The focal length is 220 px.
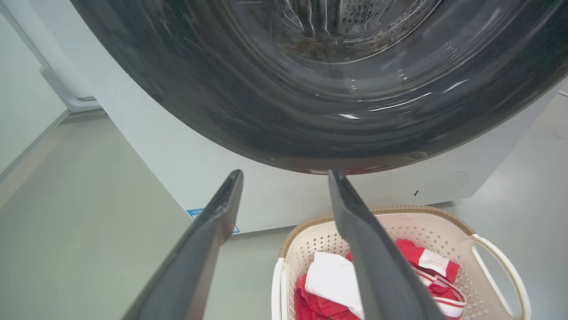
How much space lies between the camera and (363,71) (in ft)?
0.860

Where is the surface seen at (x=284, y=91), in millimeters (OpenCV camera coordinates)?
(-2, -93, 253)

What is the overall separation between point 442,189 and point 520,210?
1.006ft

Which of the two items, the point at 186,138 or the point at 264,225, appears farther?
the point at 264,225

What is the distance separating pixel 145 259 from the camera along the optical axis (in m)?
0.502

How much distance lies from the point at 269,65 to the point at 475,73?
24.2cm

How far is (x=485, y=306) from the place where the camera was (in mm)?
290

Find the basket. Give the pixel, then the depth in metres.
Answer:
[443,222], 0.339 metres

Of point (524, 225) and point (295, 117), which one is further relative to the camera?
point (524, 225)

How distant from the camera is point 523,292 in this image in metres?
0.237

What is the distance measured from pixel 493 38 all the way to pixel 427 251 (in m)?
0.322

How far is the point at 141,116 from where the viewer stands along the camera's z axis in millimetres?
271

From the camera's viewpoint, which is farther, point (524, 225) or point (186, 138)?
point (524, 225)

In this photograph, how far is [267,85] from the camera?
0.247m

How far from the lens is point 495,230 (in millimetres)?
496

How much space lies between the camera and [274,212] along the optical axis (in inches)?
17.53

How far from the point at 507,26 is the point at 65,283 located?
0.904 meters

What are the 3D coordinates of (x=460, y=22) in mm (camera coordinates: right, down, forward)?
(201, -171, 237)
